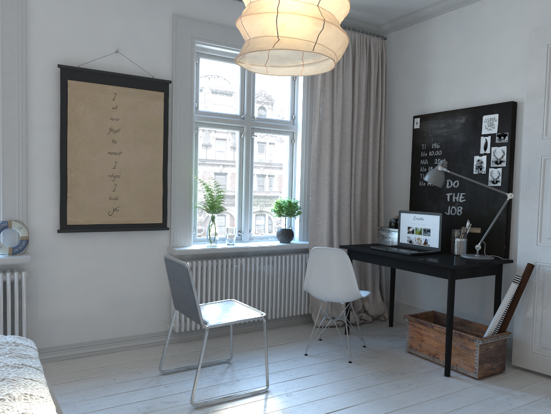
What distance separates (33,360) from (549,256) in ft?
10.1

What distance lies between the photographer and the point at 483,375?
317 cm

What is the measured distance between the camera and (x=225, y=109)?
13.3ft

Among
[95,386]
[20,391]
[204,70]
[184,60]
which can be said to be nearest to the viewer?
[20,391]

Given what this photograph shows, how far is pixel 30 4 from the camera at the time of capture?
10.3 ft

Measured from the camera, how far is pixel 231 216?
414 centimetres

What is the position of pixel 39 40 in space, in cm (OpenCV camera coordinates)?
(-157, -116, 317)

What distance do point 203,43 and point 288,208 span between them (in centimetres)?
150

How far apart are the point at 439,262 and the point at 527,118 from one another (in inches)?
45.9

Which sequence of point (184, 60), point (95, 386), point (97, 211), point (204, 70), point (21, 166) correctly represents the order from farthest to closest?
point (204, 70)
point (184, 60)
point (97, 211)
point (21, 166)
point (95, 386)

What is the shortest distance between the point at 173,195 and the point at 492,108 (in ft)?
8.30

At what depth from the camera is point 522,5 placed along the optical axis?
348cm

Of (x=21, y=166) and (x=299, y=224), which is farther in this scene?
(x=299, y=224)

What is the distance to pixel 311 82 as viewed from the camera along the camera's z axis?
432 cm

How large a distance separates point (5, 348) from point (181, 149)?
7.10ft

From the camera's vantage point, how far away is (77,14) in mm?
3285

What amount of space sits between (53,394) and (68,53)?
2.44 metres

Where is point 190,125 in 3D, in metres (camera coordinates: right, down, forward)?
(-0.67, -0.71, 3.74)

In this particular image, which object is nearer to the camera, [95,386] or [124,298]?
[95,386]

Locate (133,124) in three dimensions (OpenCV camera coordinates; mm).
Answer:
(-1040, -663, 3485)

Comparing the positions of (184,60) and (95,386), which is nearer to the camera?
(95,386)

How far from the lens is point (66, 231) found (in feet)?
10.8

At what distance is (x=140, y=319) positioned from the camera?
3642 millimetres
